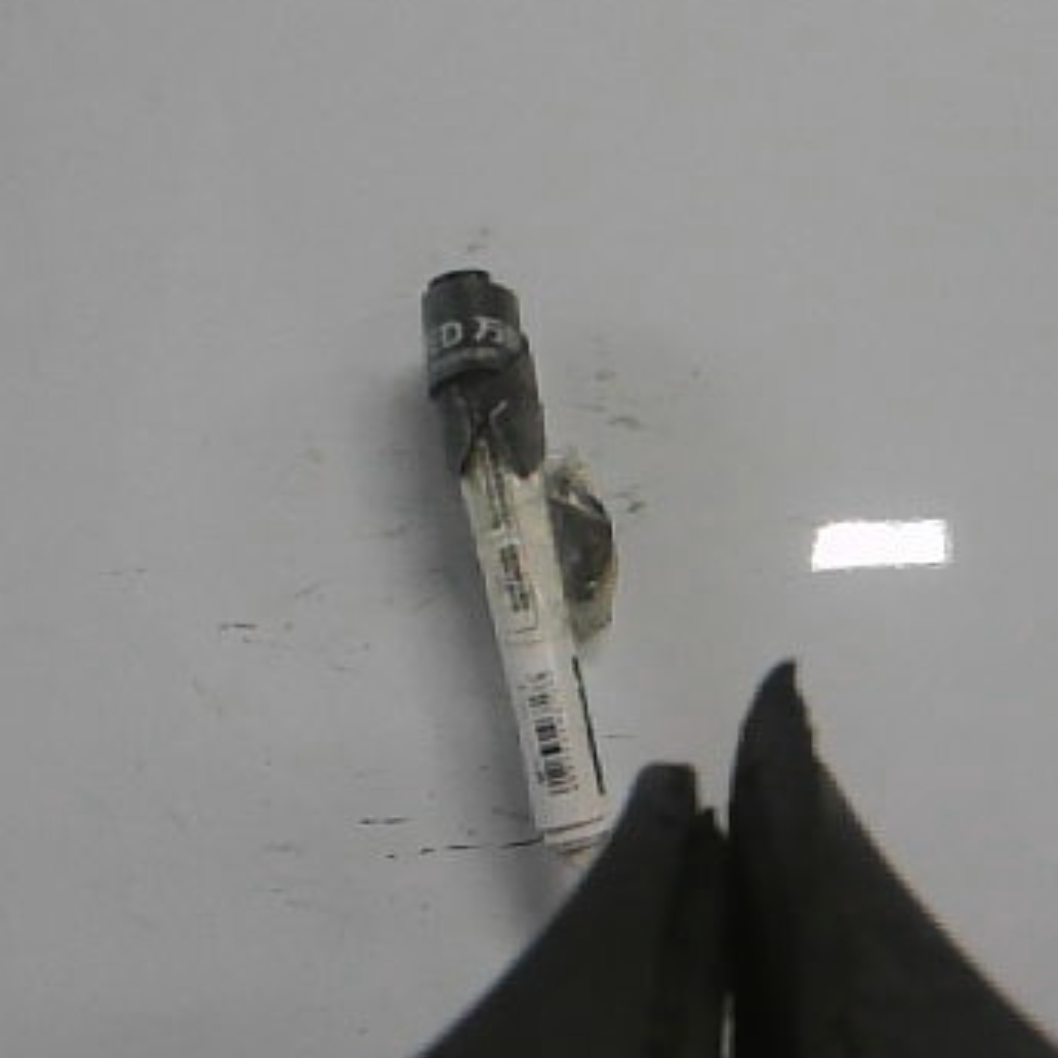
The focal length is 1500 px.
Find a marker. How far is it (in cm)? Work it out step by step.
Position in the image: (475, 349)
Endpoints: (460, 270), (576, 852)
Size in the image = √((576 − 460)² + (852 − 270)²) = 593 px
Real size ≈ 11.9 cm
Depth = focal length × real size ÷ size in the image = 1500 × 11.9 ÷ 593 = 30.1 cm
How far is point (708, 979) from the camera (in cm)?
10.5
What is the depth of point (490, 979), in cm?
31.4
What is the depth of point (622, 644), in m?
0.326
